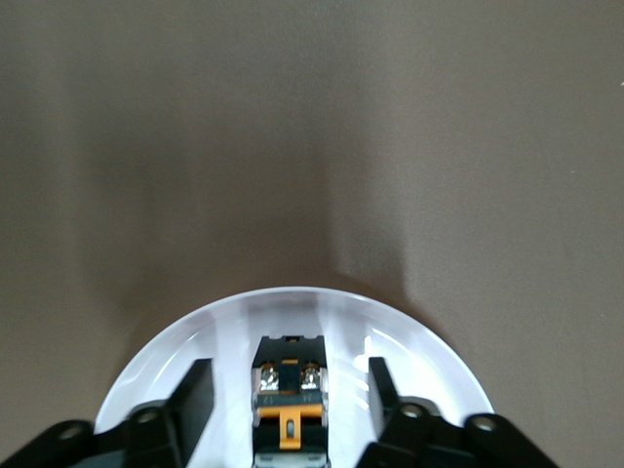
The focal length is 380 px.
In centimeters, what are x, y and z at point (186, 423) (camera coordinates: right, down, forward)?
(-4.2, 6.2, 12.3)

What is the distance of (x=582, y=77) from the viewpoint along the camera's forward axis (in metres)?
0.164

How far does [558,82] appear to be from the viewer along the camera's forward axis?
164 millimetres

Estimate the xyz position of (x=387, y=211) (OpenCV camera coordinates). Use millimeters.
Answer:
(33, -11, 169)

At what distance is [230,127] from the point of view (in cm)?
16.5

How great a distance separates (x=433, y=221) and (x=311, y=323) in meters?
0.070

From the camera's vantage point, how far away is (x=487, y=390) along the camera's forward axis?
17.7 centimetres

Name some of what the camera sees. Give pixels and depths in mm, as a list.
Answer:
- pink plate [166, 356]: 162 mm
- orange switch [290, 400]: 137 mm

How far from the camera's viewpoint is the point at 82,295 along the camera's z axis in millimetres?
171

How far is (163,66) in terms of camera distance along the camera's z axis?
0.162m

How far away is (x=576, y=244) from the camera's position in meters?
0.171

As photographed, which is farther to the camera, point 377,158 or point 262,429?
point 377,158

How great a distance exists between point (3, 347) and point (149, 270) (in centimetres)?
7.9

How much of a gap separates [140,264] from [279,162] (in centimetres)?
7.8

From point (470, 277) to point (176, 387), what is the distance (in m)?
0.130

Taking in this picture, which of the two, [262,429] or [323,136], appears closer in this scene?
[262,429]

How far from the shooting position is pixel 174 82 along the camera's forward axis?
16.3cm
